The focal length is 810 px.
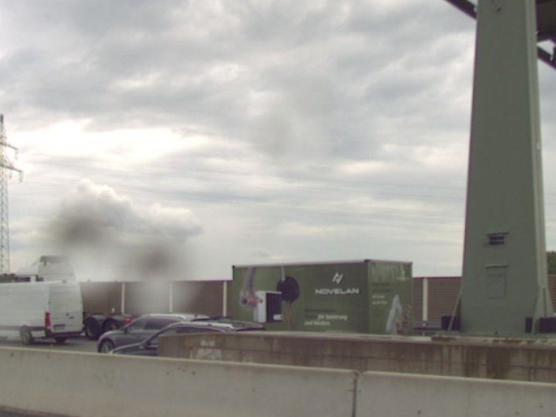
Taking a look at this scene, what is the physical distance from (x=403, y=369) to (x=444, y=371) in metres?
0.47

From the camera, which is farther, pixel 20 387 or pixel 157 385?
pixel 20 387

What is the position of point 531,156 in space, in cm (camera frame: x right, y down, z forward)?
(260, -50, 866)

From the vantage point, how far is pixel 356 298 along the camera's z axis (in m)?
19.3

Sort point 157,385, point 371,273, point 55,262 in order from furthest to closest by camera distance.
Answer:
point 55,262 → point 371,273 → point 157,385

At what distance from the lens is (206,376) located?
827 cm

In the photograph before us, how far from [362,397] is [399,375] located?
0.39m

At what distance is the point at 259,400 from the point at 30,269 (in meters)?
33.8

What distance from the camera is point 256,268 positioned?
21.1 m

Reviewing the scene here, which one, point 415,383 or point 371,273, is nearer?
point 415,383

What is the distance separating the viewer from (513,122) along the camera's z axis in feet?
28.8

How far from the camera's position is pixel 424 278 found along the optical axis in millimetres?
20253

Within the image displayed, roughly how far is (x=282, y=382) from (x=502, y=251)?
2.76m

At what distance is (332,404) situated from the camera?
7.26 metres

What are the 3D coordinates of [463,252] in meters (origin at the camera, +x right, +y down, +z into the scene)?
(2.01, 0.48, 8.99)

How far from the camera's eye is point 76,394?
9.38m

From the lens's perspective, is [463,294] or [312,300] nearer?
[463,294]

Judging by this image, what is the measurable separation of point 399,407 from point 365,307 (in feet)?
40.4

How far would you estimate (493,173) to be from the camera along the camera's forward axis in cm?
885

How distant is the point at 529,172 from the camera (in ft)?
28.3

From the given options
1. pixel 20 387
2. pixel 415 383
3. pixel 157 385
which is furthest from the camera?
pixel 20 387

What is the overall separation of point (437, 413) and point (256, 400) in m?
1.92

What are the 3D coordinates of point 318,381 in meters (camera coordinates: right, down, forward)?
(0.37, 1.57, 7.45)
